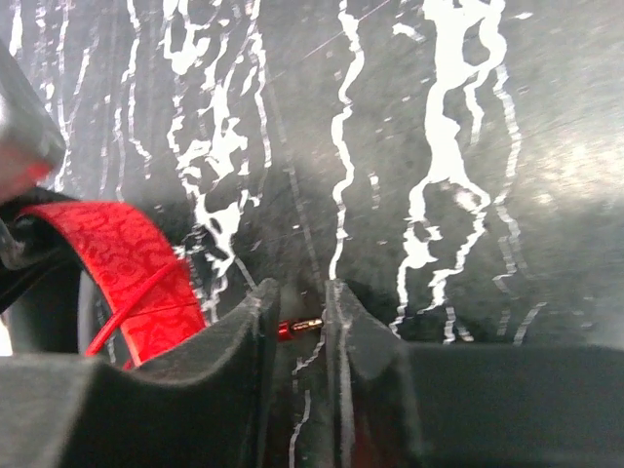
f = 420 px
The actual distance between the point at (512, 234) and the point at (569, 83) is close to 4.3cm.
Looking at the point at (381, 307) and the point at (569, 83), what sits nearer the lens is the point at (569, 83).
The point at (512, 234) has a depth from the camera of 12.0cm.
